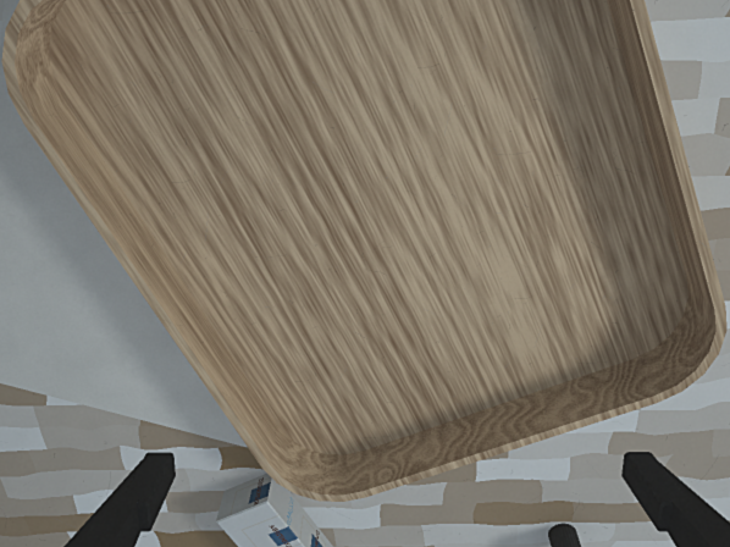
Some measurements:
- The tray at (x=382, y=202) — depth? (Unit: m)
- 0.343 m.
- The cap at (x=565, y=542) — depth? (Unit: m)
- 0.435 m.
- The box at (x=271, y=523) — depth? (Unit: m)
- 0.416 m.
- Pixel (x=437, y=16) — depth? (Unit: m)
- 0.301 m.
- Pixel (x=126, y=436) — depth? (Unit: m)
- 0.422 m.
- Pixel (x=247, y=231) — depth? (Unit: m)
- 0.352 m.
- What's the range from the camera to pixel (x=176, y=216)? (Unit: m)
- 0.348 m.
